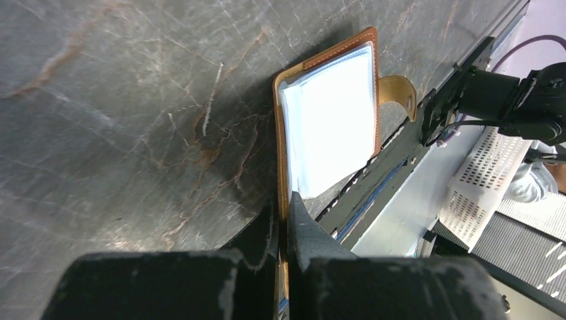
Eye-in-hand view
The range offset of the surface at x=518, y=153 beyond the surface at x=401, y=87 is 453 mm.
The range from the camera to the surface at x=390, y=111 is 285 mm.
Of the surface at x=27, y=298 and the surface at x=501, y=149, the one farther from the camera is the surface at x=501, y=149.
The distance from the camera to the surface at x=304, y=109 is 174 mm.
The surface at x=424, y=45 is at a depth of 277 mm.
